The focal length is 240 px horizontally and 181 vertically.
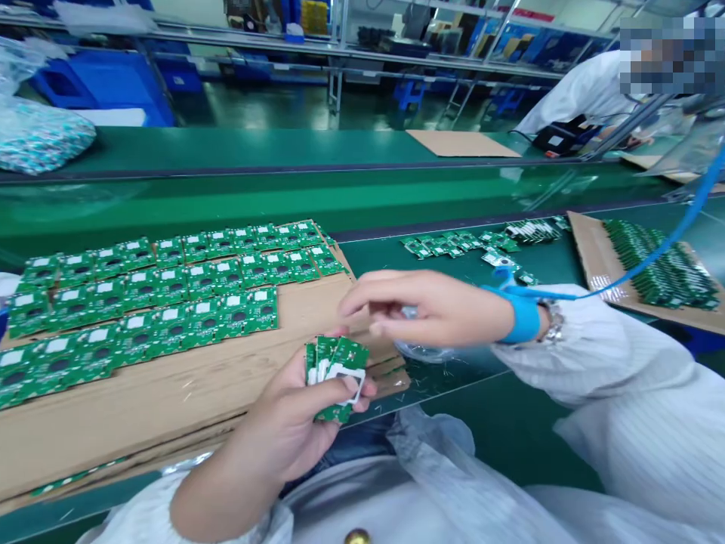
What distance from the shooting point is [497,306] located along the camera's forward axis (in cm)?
15.9

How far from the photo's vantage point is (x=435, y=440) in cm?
28.9

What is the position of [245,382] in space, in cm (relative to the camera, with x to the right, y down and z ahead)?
(-11.3, 14.0, 22.3)

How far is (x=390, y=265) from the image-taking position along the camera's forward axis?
447mm

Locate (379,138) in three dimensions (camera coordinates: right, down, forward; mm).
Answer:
(292, -3099, 4197)

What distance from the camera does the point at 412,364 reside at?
1.088 feet

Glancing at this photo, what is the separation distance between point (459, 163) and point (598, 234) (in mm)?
493

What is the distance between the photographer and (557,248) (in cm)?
56.8

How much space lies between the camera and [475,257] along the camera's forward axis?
0.493 meters

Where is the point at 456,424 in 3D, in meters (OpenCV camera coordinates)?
(0.137, 0.297, 0.356)

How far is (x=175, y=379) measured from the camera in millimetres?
217

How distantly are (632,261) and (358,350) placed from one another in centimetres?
71.0

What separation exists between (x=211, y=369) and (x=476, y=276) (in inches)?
17.71

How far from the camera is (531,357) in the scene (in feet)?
0.630

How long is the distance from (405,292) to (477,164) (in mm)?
920

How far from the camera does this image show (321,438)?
0.167m
